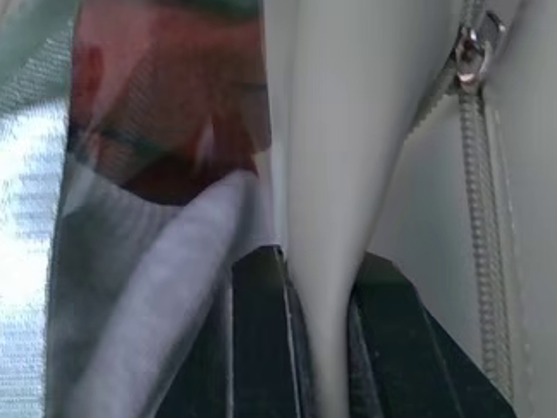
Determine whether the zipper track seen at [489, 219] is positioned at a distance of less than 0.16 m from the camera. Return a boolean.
true
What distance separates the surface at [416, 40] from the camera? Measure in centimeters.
It's 8.9 cm away.
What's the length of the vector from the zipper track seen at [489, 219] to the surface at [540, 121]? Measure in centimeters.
I get 2.0 cm.
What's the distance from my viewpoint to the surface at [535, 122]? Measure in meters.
Estimated at 0.109 m.
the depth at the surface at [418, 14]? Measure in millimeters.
It's roughly 91 mm from the lens.
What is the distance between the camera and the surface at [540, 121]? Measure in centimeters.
10.9 cm from the camera.
